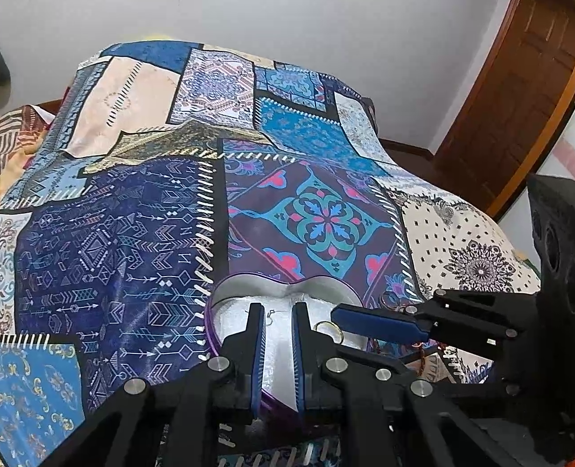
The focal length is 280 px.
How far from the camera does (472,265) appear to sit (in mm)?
296

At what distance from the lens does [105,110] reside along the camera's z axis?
1.192 ft

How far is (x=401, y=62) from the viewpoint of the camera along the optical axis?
1.40 meters

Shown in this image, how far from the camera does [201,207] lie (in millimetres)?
222

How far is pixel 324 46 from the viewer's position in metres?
1.24

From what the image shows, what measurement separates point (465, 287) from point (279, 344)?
0.25 metres

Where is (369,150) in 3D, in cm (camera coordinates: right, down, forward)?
(19.8, -20.2, 62.2)

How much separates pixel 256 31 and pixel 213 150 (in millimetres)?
1214

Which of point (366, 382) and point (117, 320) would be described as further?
point (117, 320)

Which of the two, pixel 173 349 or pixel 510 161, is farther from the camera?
pixel 510 161

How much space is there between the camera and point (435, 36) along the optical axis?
49.67 inches

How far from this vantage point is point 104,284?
0.517 feet

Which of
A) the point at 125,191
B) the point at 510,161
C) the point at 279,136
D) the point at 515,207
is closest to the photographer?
the point at 125,191

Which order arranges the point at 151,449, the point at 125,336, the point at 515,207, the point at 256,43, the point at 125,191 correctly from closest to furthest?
the point at 151,449 < the point at 125,336 < the point at 125,191 < the point at 515,207 < the point at 256,43

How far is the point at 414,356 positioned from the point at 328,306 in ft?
0.33

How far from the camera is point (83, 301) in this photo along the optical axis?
15.4 cm

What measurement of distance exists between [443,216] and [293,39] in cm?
128.8

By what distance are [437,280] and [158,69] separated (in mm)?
642

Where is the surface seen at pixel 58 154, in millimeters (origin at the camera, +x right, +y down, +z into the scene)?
(-328, -117, 280)

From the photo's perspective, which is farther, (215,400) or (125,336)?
(125,336)

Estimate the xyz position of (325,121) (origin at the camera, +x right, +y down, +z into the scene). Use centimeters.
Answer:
(9.3, -27.5, 62.8)

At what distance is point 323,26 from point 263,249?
4.777 feet

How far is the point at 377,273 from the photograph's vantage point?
0.823ft
